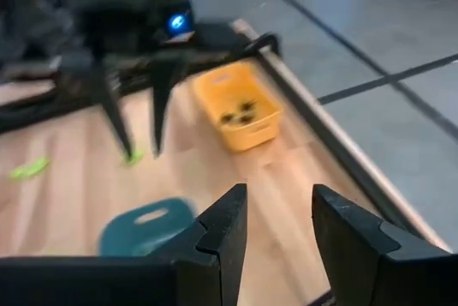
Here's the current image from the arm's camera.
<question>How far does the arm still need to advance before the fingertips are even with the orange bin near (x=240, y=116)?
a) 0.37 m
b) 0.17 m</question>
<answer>a)</answer>
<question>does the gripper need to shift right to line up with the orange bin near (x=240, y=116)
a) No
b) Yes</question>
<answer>a)</answer>
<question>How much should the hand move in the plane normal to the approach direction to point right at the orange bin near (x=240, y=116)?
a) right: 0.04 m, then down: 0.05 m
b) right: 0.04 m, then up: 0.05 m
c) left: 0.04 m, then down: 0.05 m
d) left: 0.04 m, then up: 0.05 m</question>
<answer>c)</answer>
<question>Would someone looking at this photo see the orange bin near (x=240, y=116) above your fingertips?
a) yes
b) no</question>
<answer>a)</answer>
